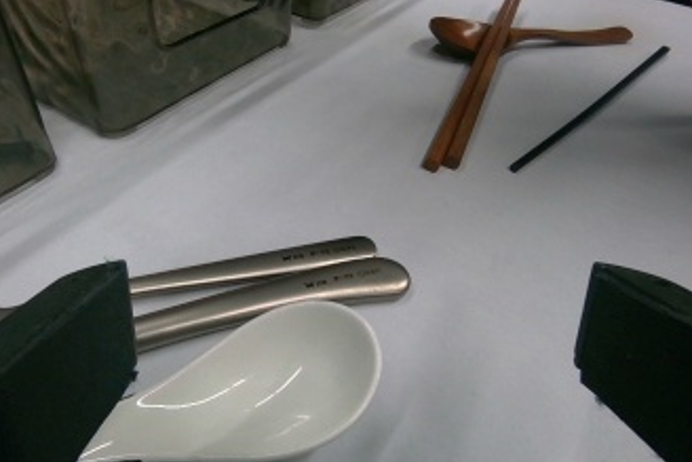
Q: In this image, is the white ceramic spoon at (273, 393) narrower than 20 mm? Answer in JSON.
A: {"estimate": false}
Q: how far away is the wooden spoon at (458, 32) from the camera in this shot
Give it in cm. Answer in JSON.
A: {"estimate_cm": 30.0}
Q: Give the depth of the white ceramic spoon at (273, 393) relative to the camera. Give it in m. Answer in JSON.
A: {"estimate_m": 0.130}
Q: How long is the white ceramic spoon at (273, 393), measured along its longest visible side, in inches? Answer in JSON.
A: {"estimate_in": 2.8}
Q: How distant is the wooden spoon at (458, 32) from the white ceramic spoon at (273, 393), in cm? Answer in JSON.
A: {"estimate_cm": 27.2}
